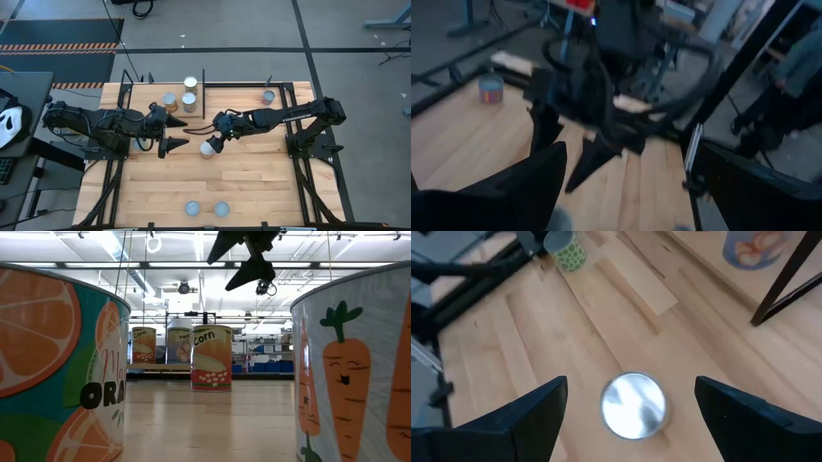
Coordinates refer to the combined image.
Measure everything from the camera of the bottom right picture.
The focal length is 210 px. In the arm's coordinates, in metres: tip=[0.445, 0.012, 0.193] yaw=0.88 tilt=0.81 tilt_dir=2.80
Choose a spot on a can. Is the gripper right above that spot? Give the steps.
Can: pixel (633, 404)
Where the gripper would land: (661, 405)
Offset right in the picture ≈ -0.028 m
Offset up in the picture ≈ 0.002 m
Picture right, in the arm's axes = (cos(yaw), sin(yaw)) = (cos(0.88), sin(0.88)) = (0.637, 0.771)
Picture up, in the arm's axes = (-sin(yaw), cos(yaw)) = (-0.771, 0.637)
Move = offset right × picture right + offset up × picture up = -0.028 × (0.637, 0.771) + 0.002 × (-0.771, 0.637) = (-0.019, -0.020) m
New position = tip + move = (0.445, 0.012) + (-0.019, -0.020) = (0.426, -0.008) m
Length of the move = √((-0.019)² + (-0.020)²) = 0.028 m
Lined up (within 0.02 m)? 0.028 ≥ 0.02, so no
